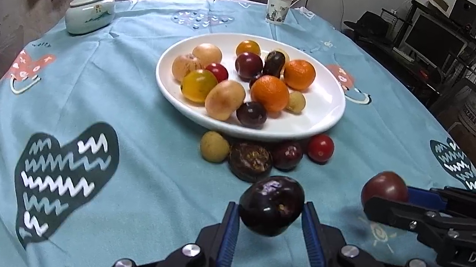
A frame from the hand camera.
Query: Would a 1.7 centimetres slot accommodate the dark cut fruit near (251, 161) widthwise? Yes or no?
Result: No.
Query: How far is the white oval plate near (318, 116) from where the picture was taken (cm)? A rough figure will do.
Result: Somewhere near 30 centimetres.
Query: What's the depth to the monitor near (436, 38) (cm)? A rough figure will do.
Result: Its depth is about 108 centimetres.
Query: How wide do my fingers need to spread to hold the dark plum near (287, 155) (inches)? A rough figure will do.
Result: Probably around 1 inch.
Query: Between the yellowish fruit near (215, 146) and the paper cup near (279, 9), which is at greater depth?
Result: The paper cup is the more distant one.
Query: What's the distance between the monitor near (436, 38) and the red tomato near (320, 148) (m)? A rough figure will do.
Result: Around 1.53 metres.
